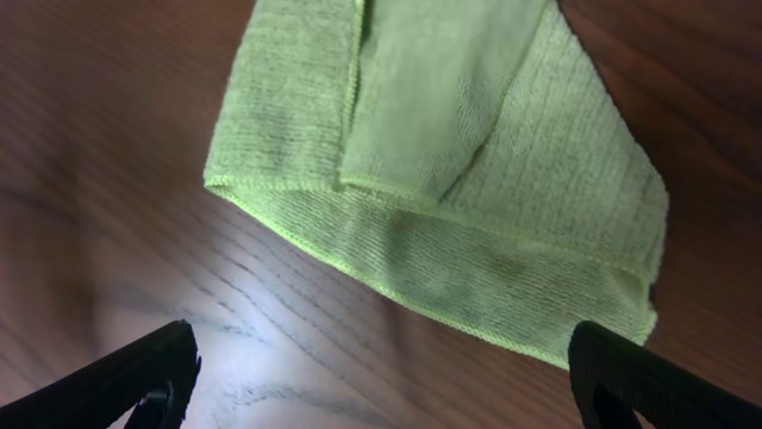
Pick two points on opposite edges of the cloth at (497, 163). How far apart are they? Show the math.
True size ≈ 19.2 cm
Opposite edges: (232, 71), (664, 221)
Size in the image = √((664 - 232)² + (221 - 71)²) = 457 px
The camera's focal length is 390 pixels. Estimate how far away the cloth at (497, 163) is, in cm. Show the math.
Depth = focal length · true size / size in the image = 390 · 19.2 / 457 = 16.4 cm
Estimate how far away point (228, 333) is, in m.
0.198
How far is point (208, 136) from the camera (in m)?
0.202
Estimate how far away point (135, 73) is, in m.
0.208
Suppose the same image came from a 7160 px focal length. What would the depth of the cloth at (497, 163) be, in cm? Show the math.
Depth = focal length · true size / size in the image = 7160 · 19.2 / 457 = 300.8 cm
